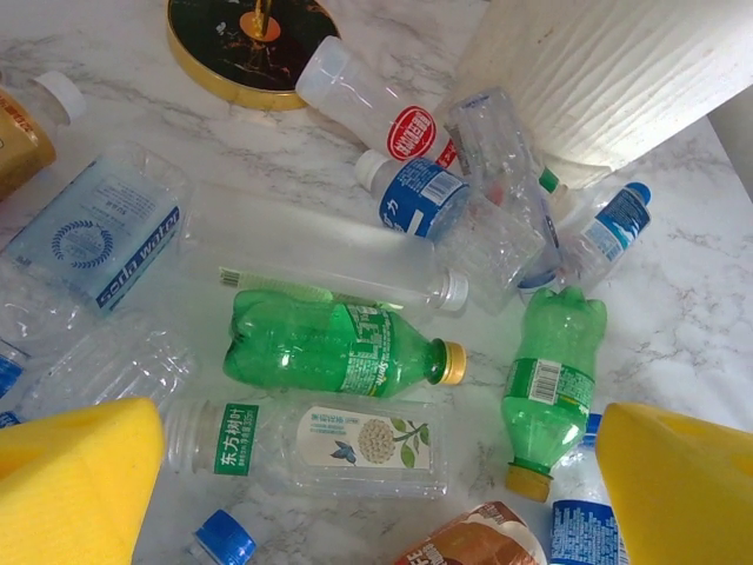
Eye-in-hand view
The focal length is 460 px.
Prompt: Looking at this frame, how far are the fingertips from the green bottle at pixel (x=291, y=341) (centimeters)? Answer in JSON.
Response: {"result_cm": 18.6}

